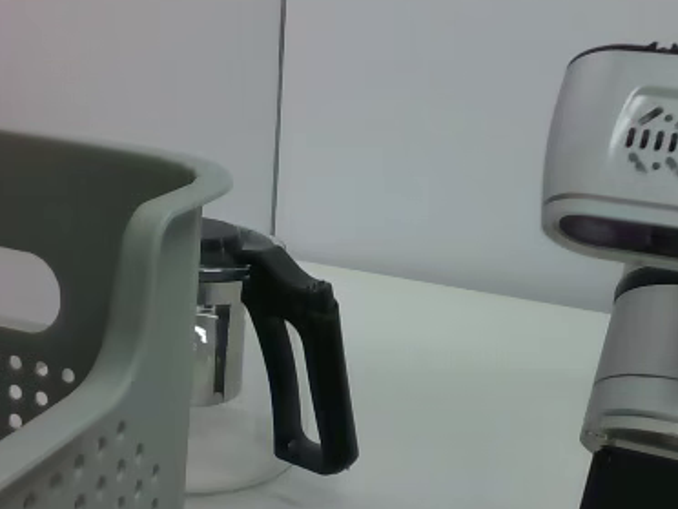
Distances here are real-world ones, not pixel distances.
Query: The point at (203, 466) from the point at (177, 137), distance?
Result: The actual distance between the point at (203, 466) and the point at (177, 137) is close to 30.6 cm.
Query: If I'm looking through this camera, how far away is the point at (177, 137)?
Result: In camera coordinates, the point at (177, 137) has a depth of 78.8 cm.
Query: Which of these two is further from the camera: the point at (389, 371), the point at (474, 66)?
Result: Between the point at (389, 371) and the point at (474, 66), the object deeper in the scene is the point at (474, 66).
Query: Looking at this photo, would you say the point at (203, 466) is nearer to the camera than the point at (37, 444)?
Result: no
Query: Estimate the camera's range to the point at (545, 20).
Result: The point at (545, 20) lies at roughly 84.5 cm from the camera.
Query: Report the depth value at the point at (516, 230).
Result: The distance between the lens and the point at (516, 230) is 89.1 cm.
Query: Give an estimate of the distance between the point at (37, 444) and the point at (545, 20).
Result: Between the point at (37, 444) and the point at (545, 20), the distance is 69.6 cm.
